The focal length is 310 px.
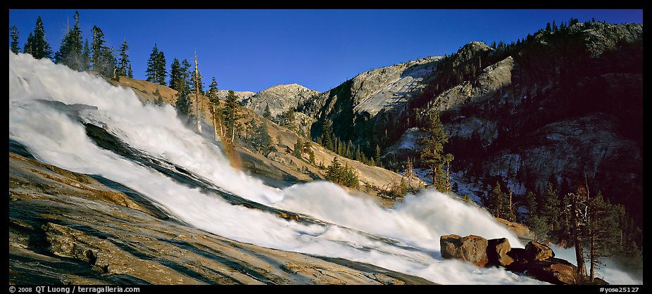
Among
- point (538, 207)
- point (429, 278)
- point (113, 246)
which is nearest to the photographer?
point (113, 246)

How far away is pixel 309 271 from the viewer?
29.8ft

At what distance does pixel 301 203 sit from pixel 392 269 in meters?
14.3

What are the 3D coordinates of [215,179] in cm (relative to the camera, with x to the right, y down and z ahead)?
(-891, 257, 2525)

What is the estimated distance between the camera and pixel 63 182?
447 inches

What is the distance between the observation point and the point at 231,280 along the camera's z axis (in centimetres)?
714

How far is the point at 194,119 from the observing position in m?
52.1

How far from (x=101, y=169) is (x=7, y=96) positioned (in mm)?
9902

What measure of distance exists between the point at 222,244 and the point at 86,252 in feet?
12.4

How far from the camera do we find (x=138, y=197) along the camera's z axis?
12875 millimetres

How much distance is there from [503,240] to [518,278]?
84.2 inches

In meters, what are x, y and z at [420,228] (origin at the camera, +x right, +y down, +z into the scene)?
(8.26, 7.10, 27.42)

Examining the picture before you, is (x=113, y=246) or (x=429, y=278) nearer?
(x=113, y=246)

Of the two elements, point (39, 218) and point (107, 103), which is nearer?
point (39, 218)

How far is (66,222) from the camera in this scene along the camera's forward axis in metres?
7.79

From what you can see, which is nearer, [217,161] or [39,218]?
[39,218]

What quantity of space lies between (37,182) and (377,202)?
3186 centimetres

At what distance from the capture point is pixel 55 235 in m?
7.00

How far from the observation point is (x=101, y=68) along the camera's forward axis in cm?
7100

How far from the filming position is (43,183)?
10320mm

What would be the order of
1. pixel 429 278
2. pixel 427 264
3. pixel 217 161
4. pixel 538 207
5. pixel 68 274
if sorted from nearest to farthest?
pixel 68 274, pixel 429 278, pixel 427 264, pixel 217 161, pixel 538 207

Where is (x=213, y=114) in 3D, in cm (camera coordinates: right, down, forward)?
(-1606, -458, 4494)

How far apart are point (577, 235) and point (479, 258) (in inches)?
308
